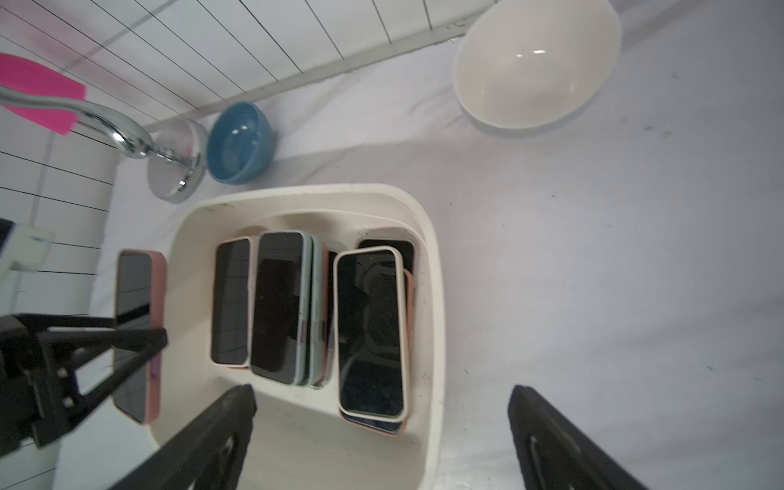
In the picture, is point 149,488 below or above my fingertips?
Below.

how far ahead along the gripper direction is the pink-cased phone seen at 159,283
14.1 cm.

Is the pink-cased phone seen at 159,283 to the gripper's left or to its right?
Left.

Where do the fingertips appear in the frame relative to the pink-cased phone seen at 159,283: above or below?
Below.

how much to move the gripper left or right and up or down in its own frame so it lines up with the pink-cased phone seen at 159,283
20.1 cm to the left, then 5.0 cm down.

